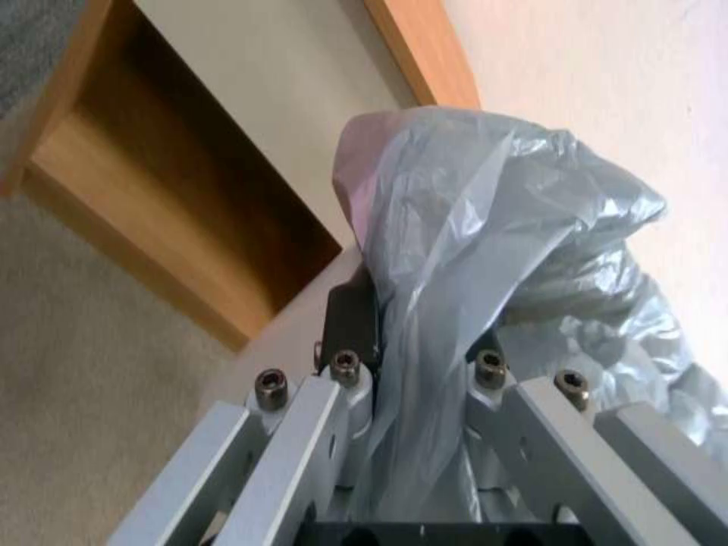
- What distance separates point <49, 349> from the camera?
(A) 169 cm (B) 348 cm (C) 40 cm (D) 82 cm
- C
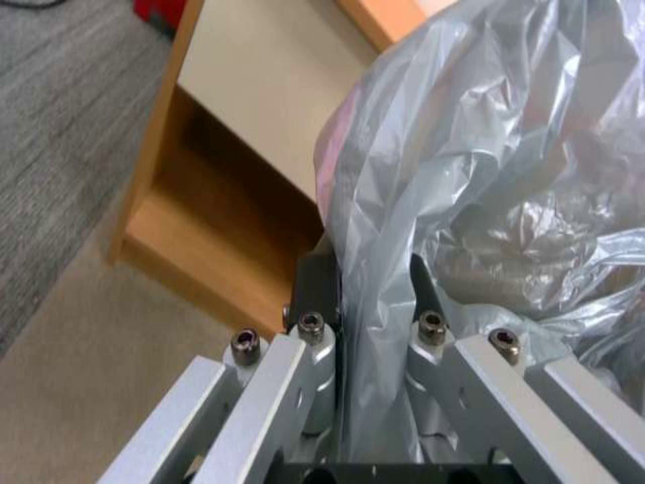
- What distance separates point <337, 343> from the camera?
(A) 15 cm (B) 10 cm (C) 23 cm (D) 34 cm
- B
